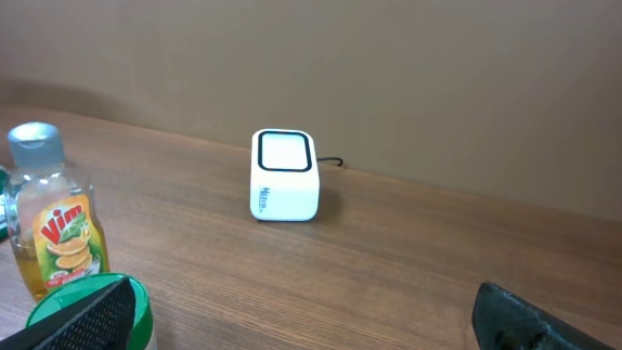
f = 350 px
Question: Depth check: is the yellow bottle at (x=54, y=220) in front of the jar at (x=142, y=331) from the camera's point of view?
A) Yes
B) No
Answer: B

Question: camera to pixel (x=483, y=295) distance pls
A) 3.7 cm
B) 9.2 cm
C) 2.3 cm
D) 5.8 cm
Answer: B

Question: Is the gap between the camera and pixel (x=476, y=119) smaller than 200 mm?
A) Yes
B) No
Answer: B

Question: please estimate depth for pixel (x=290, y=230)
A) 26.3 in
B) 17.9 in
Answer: B

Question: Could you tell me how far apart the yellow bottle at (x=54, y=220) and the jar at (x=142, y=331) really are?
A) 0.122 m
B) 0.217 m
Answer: A

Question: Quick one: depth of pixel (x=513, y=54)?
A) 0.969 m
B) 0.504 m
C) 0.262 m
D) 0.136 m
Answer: B

